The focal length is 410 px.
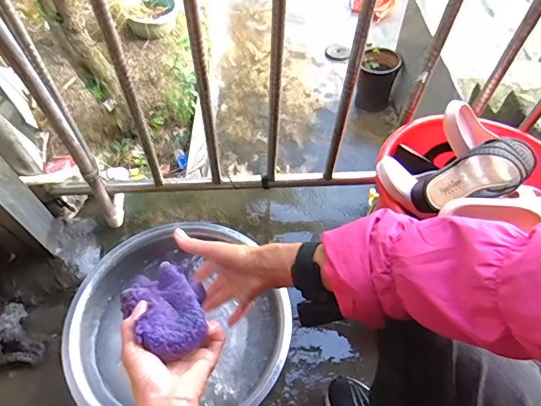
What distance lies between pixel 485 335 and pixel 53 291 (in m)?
0.888

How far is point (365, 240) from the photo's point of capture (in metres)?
0.402

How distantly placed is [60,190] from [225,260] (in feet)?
2.096

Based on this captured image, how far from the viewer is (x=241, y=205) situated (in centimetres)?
108.3

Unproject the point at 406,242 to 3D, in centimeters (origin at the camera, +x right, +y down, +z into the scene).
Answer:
(12.2, 3.6, 36.5)

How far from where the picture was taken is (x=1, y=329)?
0.827 m

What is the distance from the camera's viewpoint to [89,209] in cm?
105.8

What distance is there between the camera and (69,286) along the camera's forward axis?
917 mm

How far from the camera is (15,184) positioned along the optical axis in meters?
0.788

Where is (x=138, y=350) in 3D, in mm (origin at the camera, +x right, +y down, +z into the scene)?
(-131, 146, 400)

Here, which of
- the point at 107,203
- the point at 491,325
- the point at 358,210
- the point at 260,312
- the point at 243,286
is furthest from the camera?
the point at 358,210

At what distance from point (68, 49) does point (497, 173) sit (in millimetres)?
2429

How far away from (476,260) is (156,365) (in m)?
0.306

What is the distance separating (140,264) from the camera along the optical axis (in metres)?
0.879

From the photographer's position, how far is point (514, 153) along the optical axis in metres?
0.678

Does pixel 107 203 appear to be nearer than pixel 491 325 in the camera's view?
No

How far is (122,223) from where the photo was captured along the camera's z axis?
1.029 meters

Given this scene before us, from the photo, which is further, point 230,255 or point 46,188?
point 46,188

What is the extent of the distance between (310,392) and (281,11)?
695 mm

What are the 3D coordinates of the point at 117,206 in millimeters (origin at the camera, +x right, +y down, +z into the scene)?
(-384, 9, 1026)

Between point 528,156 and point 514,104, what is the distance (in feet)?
4.336

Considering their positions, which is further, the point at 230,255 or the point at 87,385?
the point at 87,385

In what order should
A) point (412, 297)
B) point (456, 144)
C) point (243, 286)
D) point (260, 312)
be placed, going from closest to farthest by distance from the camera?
point (412, 297), point (243, 286), point (456, 144), point (260, 312)
